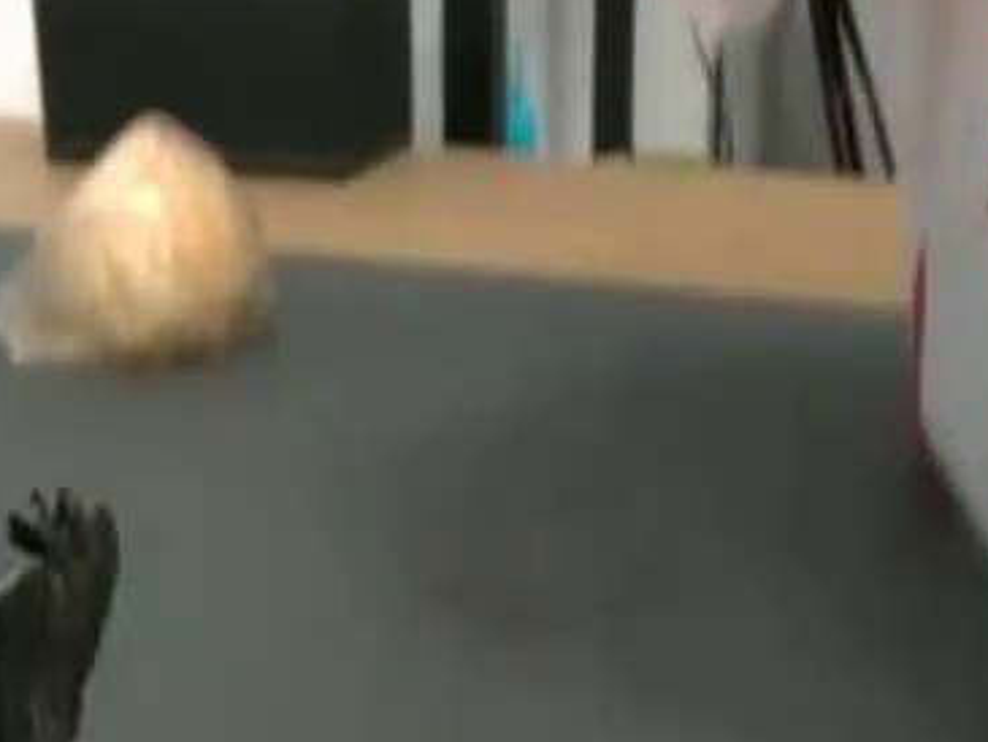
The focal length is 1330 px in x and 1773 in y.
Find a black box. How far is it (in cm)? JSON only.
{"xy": [274, 47], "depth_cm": 75.7}
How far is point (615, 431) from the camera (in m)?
0.44
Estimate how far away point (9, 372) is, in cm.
48.4
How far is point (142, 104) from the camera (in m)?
0.79
